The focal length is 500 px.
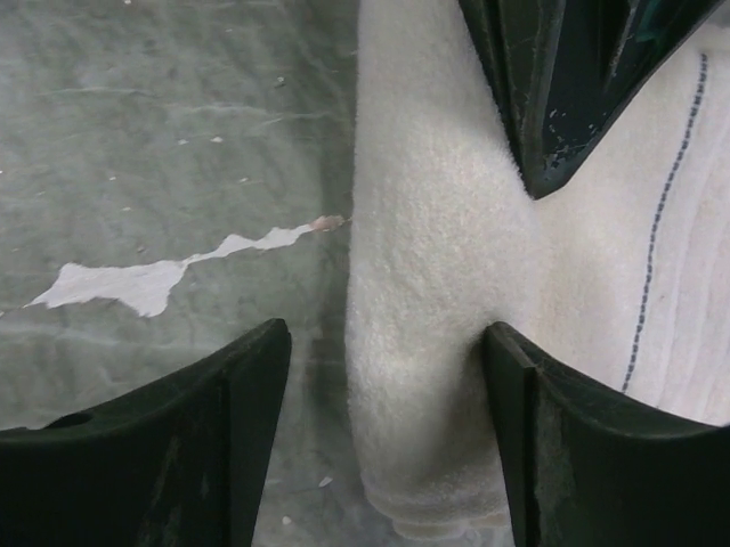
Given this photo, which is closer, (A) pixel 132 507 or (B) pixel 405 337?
(A) pixel 132 507

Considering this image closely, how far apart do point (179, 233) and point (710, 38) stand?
7.53 inches

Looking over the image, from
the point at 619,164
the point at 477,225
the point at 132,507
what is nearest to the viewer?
the point at 132,507

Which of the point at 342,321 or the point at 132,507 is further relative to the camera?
the point at 342,321

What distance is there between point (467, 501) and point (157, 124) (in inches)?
5.66

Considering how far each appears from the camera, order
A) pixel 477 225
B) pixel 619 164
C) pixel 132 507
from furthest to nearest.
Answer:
pixel 619 164
pixel 477 225
pixel 132 507

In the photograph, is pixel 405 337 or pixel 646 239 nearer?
pixel 405 337

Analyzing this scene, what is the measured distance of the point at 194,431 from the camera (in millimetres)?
88

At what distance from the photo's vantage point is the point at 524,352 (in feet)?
0.359

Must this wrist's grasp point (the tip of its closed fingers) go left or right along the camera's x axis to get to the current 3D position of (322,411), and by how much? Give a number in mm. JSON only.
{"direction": "left", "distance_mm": 20}

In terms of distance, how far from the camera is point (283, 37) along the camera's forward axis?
0.485ft

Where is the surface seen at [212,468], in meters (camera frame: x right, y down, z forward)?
(-0.029, 0.037, 0.096)

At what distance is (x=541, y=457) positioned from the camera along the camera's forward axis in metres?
0.086

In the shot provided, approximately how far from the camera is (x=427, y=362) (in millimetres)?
142

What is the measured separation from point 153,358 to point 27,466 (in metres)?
0.104

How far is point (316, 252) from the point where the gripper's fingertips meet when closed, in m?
0.034

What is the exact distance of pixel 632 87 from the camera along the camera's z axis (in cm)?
12.2

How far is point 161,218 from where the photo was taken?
0.147m

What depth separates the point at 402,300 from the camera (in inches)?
5.51

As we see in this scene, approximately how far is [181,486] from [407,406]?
0.238 ft

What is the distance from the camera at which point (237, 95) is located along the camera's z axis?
147mm

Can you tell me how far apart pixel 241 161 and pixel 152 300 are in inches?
1.90

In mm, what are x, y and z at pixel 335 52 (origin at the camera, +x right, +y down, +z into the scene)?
(-9, -67, 152)

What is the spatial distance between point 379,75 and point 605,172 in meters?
0.082

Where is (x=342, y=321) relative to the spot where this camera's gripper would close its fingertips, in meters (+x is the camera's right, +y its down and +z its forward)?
(-0.013, -0.002, 0.014)

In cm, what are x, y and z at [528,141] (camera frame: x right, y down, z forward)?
(4.3, -3.4, 12.5)

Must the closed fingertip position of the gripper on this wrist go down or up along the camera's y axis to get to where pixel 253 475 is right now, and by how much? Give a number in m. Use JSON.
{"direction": "down", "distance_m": 0.030}
